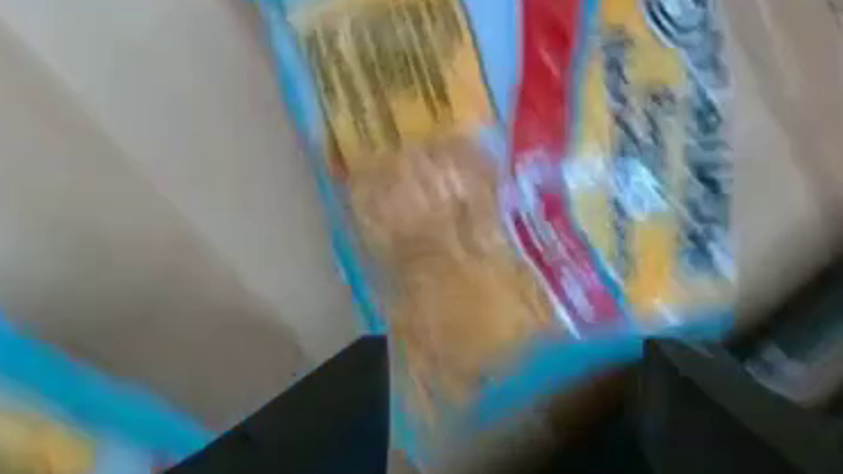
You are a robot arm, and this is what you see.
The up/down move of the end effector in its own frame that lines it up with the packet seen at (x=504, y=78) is 3 cm up.
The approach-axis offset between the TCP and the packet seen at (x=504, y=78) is 7 cm.
